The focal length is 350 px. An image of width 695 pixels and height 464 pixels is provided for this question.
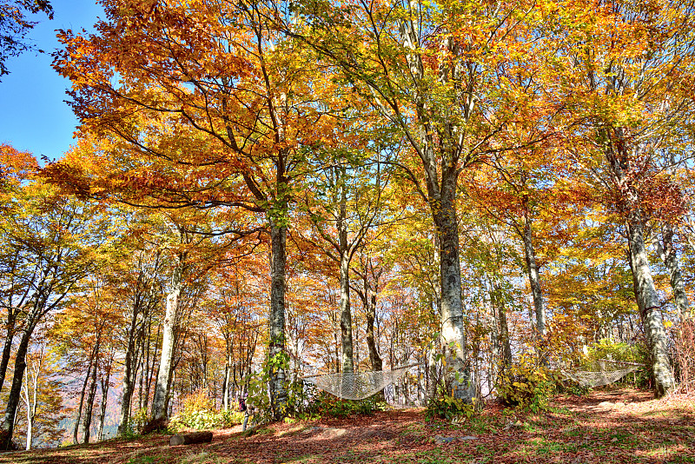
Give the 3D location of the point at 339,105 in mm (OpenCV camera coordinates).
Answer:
(-195, -2993, 8258)

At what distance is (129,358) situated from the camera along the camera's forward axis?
11.3 m

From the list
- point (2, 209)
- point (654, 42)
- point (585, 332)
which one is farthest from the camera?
point (585, 332)

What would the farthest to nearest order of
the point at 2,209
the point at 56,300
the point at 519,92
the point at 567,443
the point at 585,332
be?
the point at 585,332 → the point at 56,300 → the point at 2,209 → the point at 519,92 → the point at 567,443

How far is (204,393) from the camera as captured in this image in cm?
1267

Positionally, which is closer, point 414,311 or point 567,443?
point 567,443

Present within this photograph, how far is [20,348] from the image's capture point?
31.9ft

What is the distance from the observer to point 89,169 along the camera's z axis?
8906 millimetres

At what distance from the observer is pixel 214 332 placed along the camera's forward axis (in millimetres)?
17375

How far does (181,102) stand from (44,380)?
675 inches

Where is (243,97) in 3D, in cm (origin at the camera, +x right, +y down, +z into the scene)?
(-207, -268, 697)

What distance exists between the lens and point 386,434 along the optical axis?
4.91 m

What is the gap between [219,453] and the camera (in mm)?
4668

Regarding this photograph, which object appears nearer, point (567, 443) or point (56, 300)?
point (567, 443)

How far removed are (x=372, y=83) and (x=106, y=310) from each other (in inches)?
530

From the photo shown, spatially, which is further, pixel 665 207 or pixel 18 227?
pixel 18 227

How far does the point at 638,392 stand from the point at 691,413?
15.4 feet

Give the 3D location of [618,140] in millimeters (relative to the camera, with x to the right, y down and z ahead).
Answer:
(5458, -1843, 7012)

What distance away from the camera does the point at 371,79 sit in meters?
5.64

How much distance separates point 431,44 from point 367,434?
7376mm

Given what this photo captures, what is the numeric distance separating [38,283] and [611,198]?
14.7 m

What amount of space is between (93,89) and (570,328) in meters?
15.4

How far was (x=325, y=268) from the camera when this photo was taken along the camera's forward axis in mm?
11016
